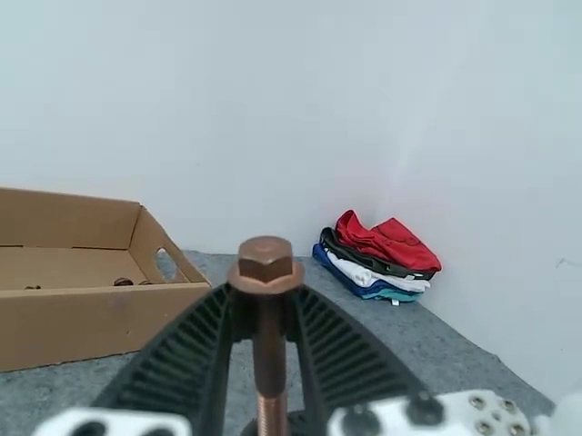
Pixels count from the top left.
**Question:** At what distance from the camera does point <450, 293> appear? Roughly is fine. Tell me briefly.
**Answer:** Looks like 72 centimetres.

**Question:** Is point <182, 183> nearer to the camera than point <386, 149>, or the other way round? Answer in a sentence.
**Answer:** Point <182, 183> is closer.

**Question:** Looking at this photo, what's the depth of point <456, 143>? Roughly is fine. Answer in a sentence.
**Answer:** That's 72 centimetres.

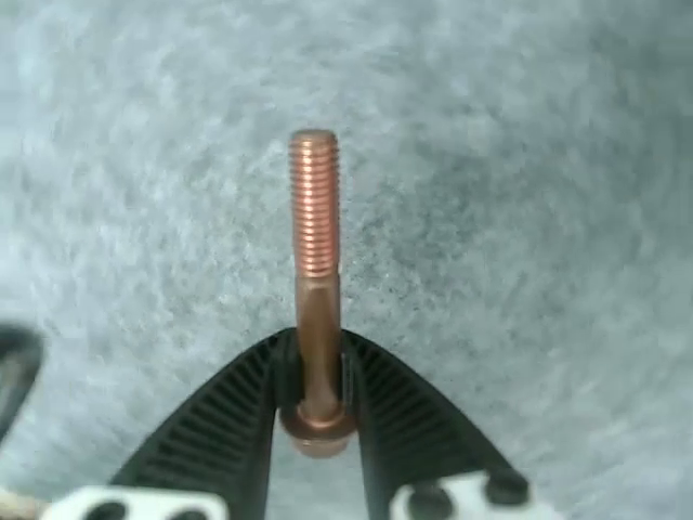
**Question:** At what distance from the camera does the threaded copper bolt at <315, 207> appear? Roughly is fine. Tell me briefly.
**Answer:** Looks like 9 centimetres.

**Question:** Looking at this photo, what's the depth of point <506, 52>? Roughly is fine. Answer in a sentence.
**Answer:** That's 13 centimetres.

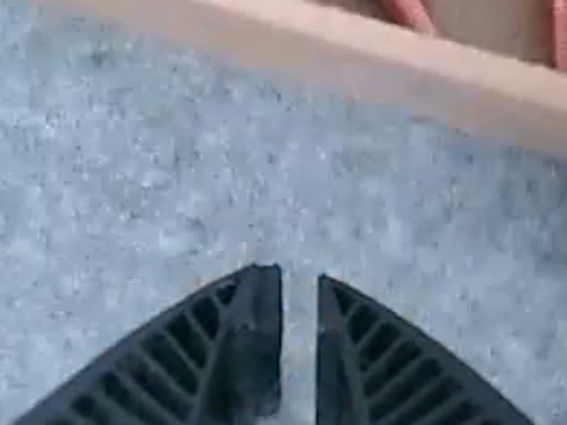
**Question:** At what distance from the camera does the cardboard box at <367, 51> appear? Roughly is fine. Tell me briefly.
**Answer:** Looks like 16 centimetres.

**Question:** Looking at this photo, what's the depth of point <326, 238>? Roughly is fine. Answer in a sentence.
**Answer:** That's 22 centimetres.

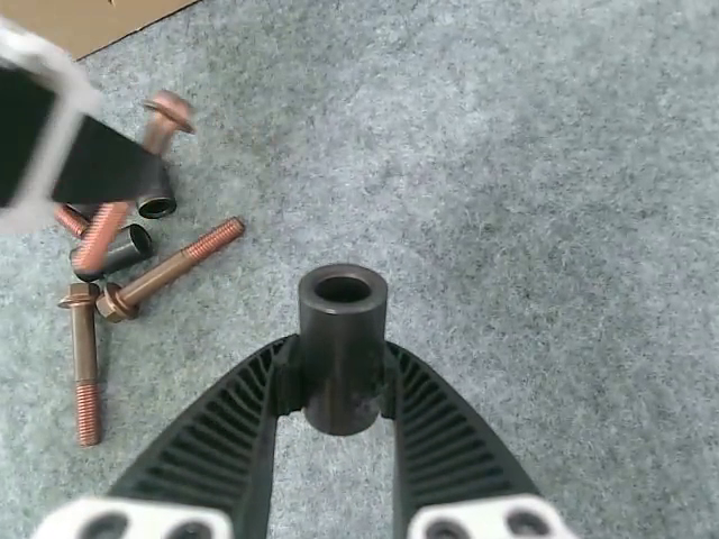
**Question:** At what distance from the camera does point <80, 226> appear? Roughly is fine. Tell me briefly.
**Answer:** Looks like 26 centimetres.

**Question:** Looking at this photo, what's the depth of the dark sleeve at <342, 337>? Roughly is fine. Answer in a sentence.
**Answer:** That's 11 centimetres.

